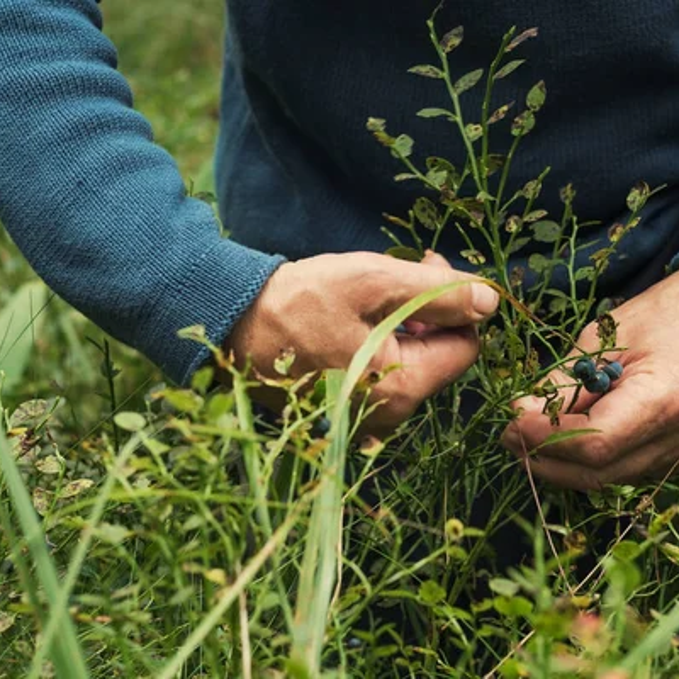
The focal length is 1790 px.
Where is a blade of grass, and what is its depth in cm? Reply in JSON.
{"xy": [333, 496], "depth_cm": 73.8}
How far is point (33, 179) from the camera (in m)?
0.961
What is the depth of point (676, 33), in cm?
113.2
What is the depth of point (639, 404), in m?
0.949
